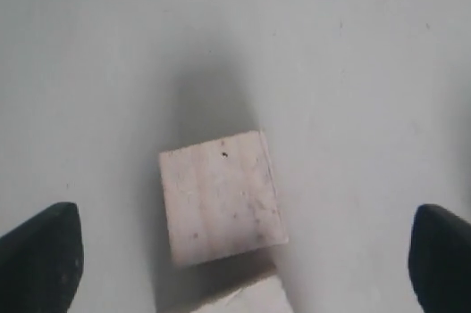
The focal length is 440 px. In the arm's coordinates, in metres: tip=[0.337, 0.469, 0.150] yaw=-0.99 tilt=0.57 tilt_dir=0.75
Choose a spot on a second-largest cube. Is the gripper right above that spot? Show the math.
Second-largest cube: pixel (221, 195)
Spot straight below the gripper: (262, 219)
Error right in the picture: about -0.021 m
Error up in the picture: about 0.011 m
Picture right, in the arm's axes = (cos(yaw), sin(yaw)) = (cos(-0.99), sin(-0.99)) = (0.549, -0.836)
Picture up, in the arm's axes = (-sin(yaw), cos(yaw)) = (0.836, 0.549)
Move = error right * picture right + error up * picture up = -0.021 * (0.549, -0.836) + 0.011 * (0.836, 0.549) = (-0.002, 0.024) m
New position = tip + move = (0.337, 0.469) + (-0.002, 0.024) = (0.335, 0.493) m
Length of the move = sqrt((-0.002)^2 + 0.024^2) = 0.024 m
Lined up (within 0.02 m)? 0.024 >= 0.02, so no
